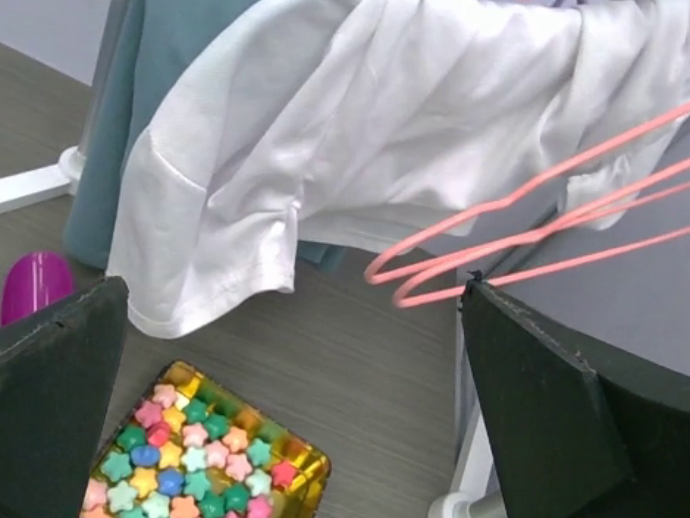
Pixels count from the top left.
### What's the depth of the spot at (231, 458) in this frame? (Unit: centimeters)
50.7

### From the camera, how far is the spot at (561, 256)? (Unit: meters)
0.706

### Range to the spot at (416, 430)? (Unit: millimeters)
645

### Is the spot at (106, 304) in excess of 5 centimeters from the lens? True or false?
True.

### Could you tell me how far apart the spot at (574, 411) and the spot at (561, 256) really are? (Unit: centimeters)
65.3

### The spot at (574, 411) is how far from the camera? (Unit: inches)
3.6

